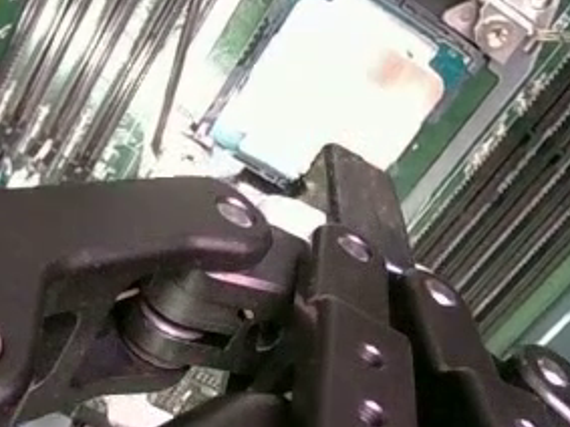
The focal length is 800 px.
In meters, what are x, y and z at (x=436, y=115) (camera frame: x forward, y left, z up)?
(0.207, -0.039, 0.025)

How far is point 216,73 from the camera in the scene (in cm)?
20.5

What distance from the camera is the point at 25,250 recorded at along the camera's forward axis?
0.287 feet

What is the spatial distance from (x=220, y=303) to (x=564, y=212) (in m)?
0.137

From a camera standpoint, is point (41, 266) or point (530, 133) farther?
point (530, 133)

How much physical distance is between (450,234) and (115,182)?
5.24 inches

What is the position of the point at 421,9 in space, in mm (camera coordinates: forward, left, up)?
(195, -33, 49)

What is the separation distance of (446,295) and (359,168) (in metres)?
0.041

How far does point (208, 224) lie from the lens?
0.111 metres

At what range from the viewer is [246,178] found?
216mm

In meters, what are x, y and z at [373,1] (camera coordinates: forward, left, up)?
(0.190, -0.021, 0.050)

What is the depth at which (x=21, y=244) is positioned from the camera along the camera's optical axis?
8.8cm

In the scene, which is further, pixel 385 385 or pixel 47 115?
pixel 47 115

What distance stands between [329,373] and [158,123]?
0.440 ft

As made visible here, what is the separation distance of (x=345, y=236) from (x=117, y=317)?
3.8 centimetres

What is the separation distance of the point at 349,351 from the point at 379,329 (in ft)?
0.034

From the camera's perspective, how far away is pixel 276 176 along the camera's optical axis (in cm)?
21.5

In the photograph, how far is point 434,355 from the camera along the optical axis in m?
0.111

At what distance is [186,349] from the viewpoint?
113 mm

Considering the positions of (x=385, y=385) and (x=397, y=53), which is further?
(x=397, y=53)

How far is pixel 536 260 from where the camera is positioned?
0.226 metres
